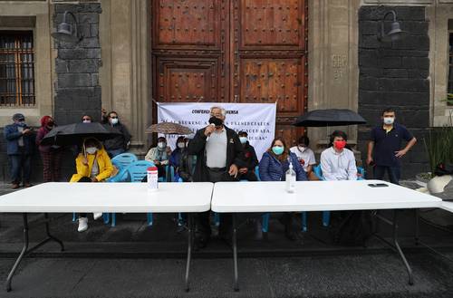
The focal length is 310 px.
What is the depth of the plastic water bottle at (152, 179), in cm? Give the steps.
Edge pixels: (152, 166), (152, 190)
Physical span ≈ 24.6 cm
Span in the image = 190 − 166 = 24 px
Distance from the camera = focal length × physical span ÷ span in the image = 310 × 24.6 ÷ 24 = 317.8 cm
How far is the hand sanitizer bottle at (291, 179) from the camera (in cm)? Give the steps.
Edge pixels: (291, 161), (291, 192)
Physical span ≈ 30.5 cm
Span in the image = 192 − 161 = 31 px
Distance from the camera = focal length × physical span ÷ span in the image = 310 × 30.5 ÷ 31 = 305.0 cm
